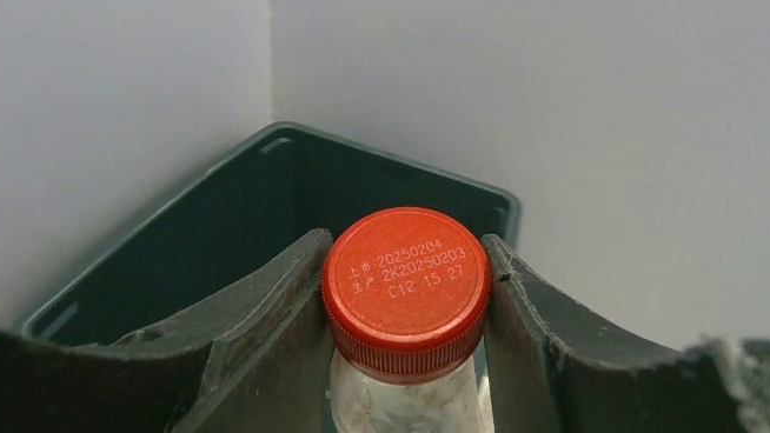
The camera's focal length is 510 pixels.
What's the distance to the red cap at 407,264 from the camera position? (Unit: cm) 11.6
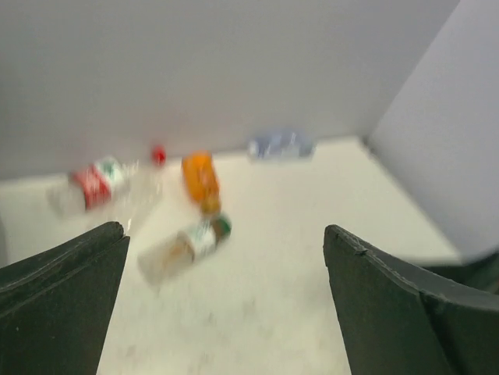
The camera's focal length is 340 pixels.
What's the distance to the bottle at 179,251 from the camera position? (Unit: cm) 54.7
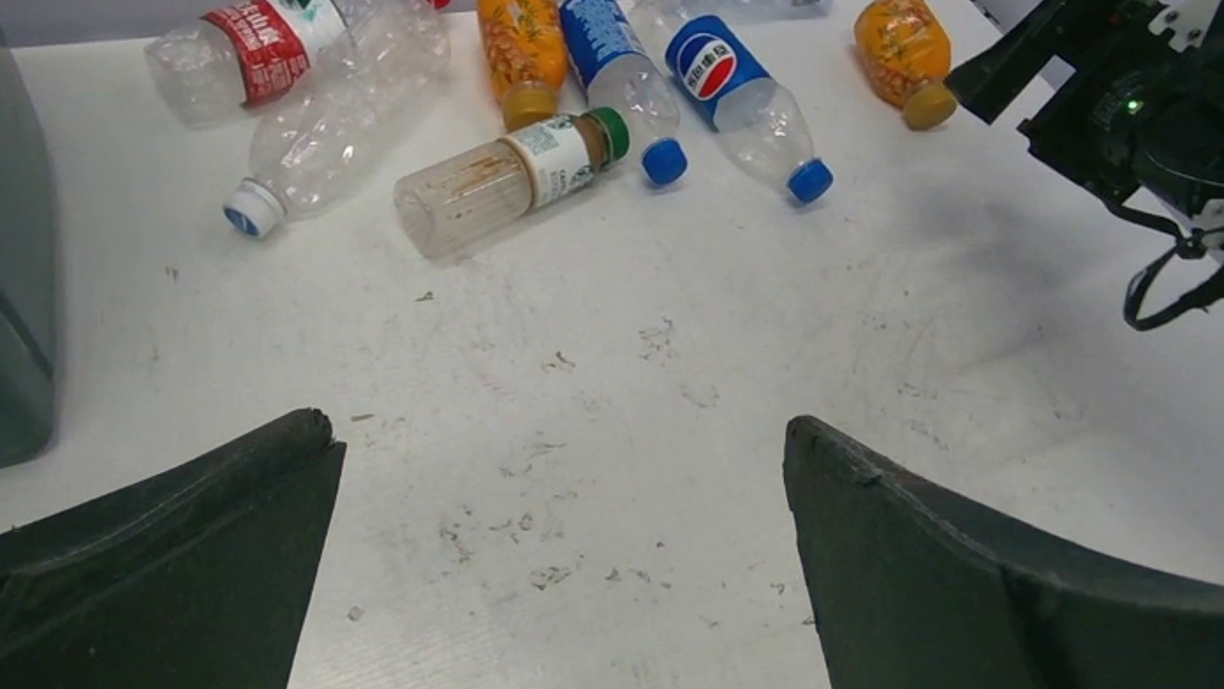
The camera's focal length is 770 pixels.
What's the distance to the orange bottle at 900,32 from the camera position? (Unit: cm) 65.5
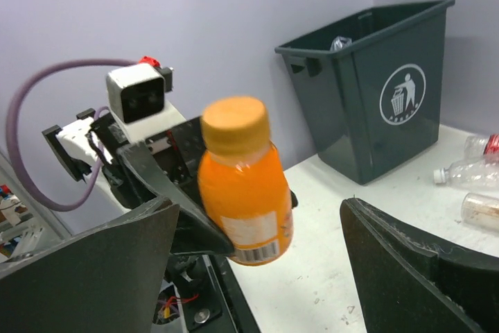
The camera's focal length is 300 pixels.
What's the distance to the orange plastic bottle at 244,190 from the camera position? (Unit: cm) 18.0
